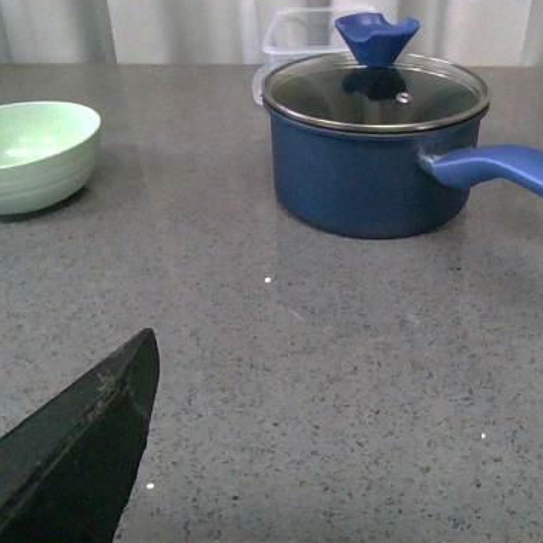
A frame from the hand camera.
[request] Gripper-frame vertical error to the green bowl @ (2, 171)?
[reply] down: 0.098 m
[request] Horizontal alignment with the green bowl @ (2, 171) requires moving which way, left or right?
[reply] left
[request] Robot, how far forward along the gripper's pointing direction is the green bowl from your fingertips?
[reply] 0.276 m
